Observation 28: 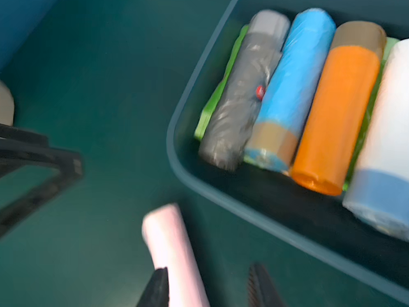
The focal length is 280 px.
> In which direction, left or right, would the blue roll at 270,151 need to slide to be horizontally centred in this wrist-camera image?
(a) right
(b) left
b
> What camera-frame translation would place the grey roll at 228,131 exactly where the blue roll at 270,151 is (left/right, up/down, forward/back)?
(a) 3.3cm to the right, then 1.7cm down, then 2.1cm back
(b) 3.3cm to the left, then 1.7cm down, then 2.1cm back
a
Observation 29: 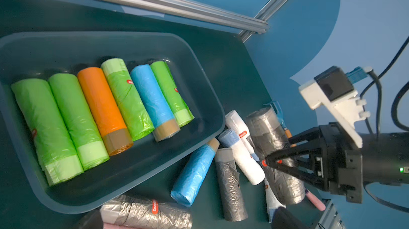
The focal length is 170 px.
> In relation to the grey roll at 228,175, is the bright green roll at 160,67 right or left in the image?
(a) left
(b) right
a
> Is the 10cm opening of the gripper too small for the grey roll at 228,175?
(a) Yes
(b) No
b
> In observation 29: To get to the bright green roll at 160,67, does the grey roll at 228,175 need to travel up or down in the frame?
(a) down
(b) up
b
